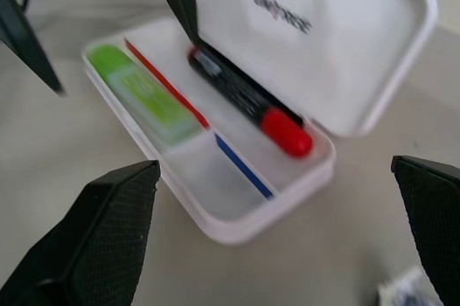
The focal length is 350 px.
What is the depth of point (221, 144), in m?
0.213
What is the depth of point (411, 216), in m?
0.091
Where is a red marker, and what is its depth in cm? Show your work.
Location: (273, 121)
Opposite edges: (241, 110), (257, 92)
Span in pixels = √((257 - 241)² + (110 - 92)²) = 24 px
Real span ≈ 1.6 cm
Distance = focal length · real span / span in pixels = 350 · 1.6 / 24 = 23.3 cm
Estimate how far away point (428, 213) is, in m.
0.082
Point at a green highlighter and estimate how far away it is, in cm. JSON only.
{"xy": [148, 100], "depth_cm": 23.3}
